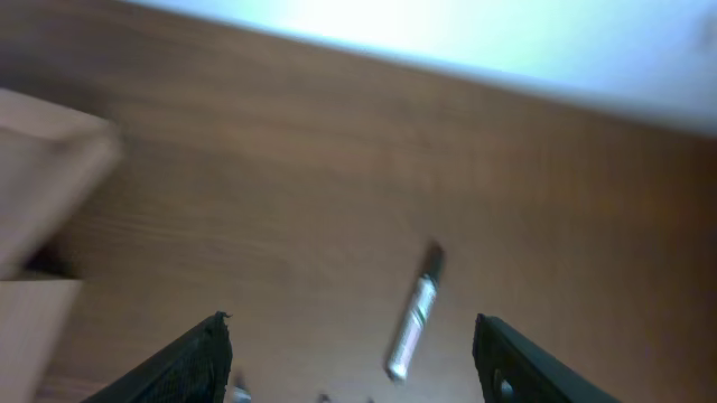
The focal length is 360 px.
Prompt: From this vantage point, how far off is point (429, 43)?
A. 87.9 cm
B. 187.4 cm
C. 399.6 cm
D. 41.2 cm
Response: D. 41.2 cm

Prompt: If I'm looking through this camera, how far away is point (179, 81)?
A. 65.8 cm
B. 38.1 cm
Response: B. 38.1 cm

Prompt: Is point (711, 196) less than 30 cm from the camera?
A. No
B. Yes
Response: A. No

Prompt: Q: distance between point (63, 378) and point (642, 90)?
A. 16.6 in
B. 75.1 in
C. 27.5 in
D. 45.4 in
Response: C. 27.5 in

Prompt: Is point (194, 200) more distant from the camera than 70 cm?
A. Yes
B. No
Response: B. No

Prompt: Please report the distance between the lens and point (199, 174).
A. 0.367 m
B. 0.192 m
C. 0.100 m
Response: A. 0.367 m

